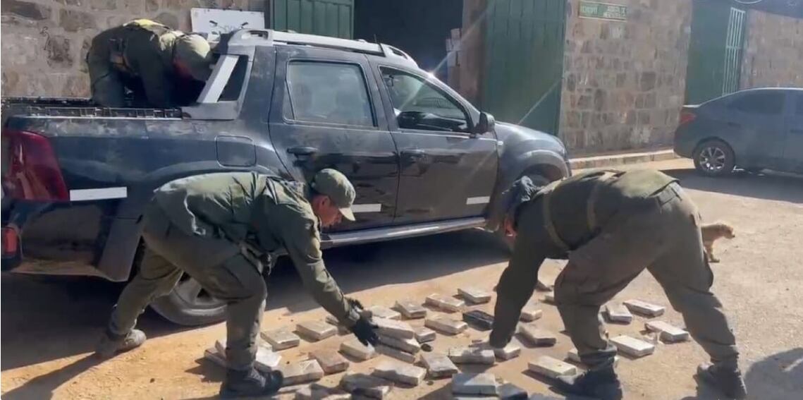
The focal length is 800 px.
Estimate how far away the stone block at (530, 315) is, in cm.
543.0
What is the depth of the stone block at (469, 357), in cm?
458.6
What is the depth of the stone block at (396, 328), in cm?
475.8
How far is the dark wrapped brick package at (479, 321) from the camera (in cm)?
531.6
